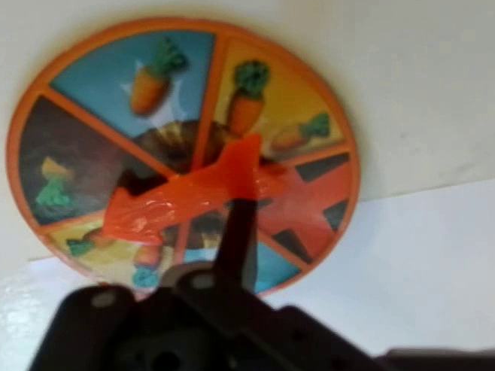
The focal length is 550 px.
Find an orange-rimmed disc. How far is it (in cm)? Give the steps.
Location: (172, 86)
Endpoints: (7, 155), (356, 155)
Size in pixels = 356 - 7 = 349 px
Physical size ~ 9.5 cm
Depth = focal length * physical size / size in pixels = 550 * 9.5 / 349 = 15.0 cm
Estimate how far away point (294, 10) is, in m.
0.135
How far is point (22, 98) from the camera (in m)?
0.140
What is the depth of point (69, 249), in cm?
16.6
